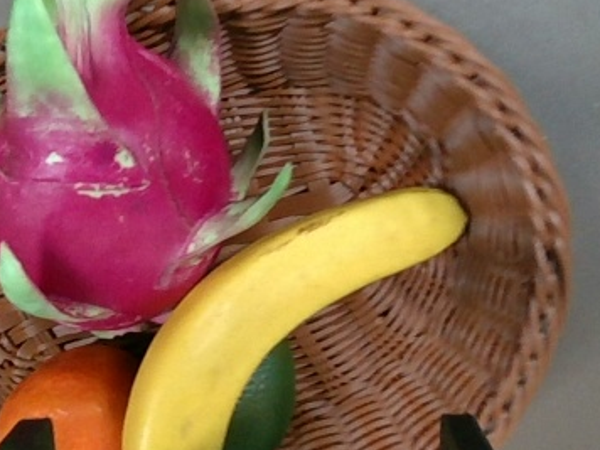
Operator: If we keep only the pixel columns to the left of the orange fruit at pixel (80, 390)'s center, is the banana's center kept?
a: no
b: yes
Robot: a
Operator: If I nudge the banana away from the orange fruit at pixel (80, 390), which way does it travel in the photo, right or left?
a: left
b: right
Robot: b
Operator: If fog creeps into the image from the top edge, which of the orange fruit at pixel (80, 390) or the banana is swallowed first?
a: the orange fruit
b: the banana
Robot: b
